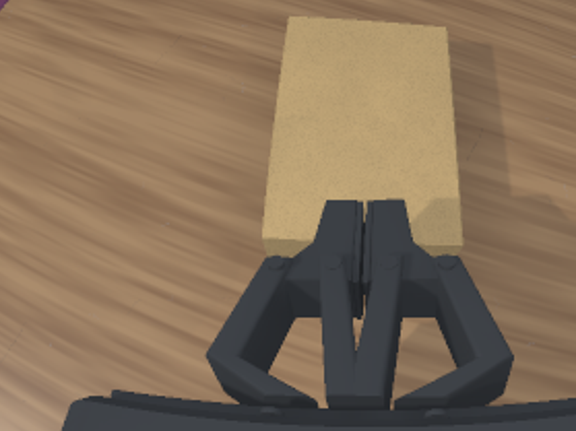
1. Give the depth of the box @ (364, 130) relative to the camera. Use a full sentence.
The depth of the box @ (364, 130) is 8.6 in.
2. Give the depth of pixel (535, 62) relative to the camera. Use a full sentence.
The depth of pixel (535, 62) is 10.5 in.
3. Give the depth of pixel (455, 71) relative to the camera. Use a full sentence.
The depth of pixel (455, 71) is 10.5 in.
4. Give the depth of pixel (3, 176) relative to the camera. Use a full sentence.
The depth of pixel (3, 176) is 10.1 in.
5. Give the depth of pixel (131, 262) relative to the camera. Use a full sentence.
The depth of pixel (131, 262) is 9.4 in.
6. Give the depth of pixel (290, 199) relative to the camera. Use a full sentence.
The depth of pixel (290, 199) is 8.2 in.
